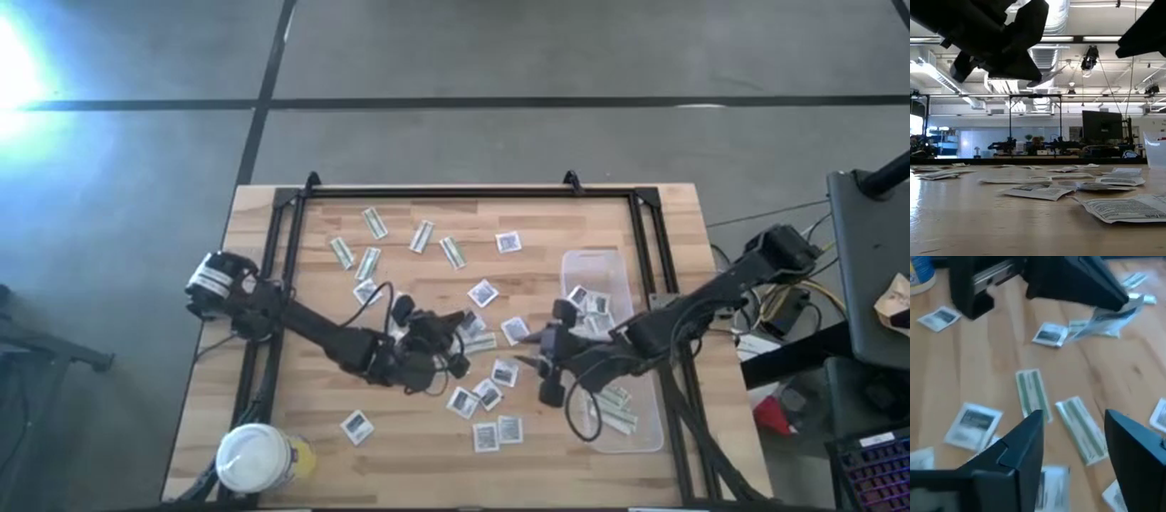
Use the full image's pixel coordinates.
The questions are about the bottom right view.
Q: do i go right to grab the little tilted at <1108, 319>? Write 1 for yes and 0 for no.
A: 1
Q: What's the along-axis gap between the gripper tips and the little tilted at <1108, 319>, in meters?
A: 0.10
